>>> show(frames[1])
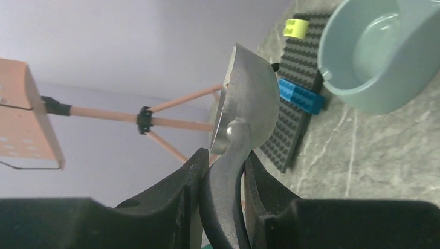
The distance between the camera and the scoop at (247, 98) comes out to 16 centimeters.
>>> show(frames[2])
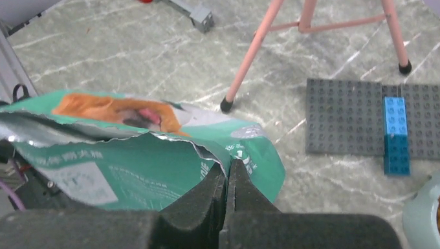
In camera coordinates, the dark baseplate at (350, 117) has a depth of 45 centimeters.
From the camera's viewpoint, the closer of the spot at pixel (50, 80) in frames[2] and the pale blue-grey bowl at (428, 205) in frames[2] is the pale blue-grey bowl at (428, 205) in frames[2].
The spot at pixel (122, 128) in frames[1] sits 100 centimeters from the camera.
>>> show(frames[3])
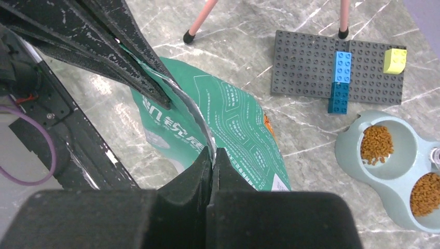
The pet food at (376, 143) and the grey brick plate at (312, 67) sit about 22 centimeters from each other.
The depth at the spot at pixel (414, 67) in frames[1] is 25 centimeters.
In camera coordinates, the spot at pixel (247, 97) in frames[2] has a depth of 51 centimeters.
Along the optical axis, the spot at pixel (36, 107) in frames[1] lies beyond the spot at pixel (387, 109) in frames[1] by 13 centimeters.
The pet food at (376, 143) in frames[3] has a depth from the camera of 48 centimeters.
